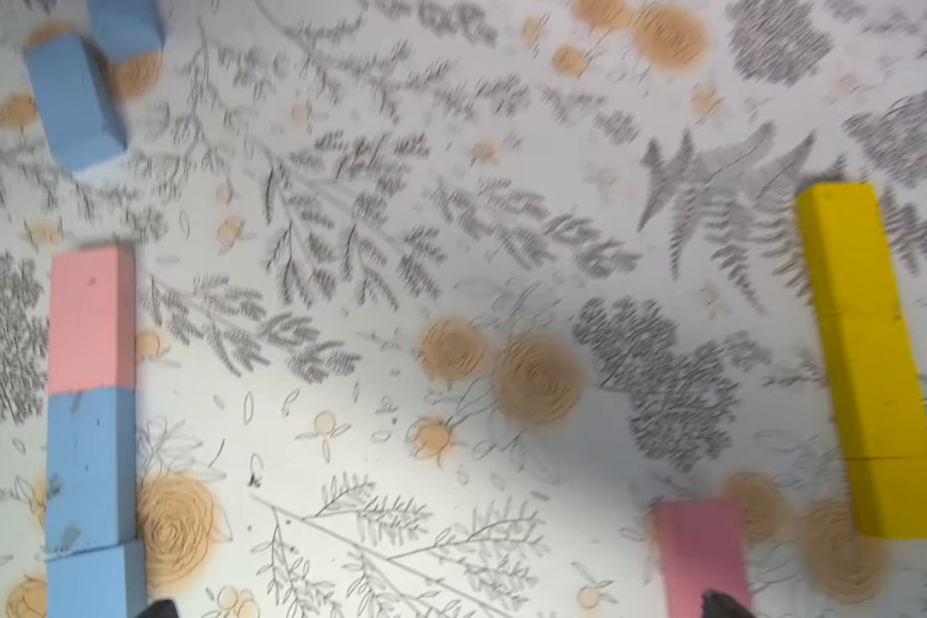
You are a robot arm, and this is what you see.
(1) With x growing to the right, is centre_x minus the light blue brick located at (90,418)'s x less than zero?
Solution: no
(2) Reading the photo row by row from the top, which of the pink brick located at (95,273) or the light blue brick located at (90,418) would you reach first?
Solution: the pink brick
